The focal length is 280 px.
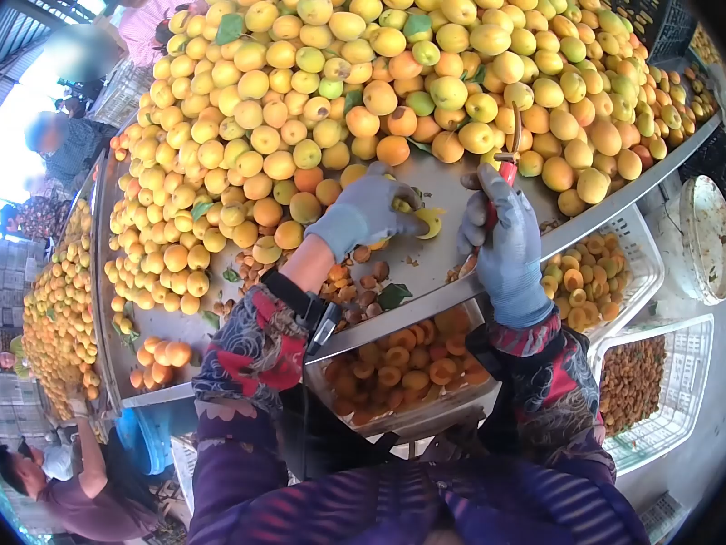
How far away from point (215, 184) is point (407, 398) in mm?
546

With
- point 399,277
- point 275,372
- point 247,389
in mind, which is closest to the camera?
point 247,389

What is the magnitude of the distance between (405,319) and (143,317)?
649 mm

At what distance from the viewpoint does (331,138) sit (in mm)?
372

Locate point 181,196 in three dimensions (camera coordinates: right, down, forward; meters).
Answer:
(-0.333, -0.138, 0.421)

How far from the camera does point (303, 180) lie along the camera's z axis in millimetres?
403

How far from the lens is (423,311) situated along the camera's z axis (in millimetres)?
316

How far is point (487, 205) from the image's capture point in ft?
0.777

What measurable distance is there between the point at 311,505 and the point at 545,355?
0.810 feet

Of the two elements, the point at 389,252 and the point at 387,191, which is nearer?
the point at 387,191

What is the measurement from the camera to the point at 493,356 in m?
0.273

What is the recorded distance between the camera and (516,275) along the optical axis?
21.4cm

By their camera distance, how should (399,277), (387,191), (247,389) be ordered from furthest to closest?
(399,277) > (387,191) > (247,389)

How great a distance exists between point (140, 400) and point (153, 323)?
200mm

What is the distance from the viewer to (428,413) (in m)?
0.465

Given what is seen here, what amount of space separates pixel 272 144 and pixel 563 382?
48.3 cm

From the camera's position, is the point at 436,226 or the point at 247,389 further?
the point at 436,226

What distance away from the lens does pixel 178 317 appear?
508 mm

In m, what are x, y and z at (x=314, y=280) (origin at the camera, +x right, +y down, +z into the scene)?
(-0.048, 0.008, 0.279)

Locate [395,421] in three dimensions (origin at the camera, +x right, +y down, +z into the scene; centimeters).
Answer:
(6.6, 28.8, 48.4)

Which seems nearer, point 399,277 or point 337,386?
point 399,277

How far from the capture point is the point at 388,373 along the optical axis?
21.07 inches

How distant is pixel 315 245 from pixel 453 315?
1.180 ft
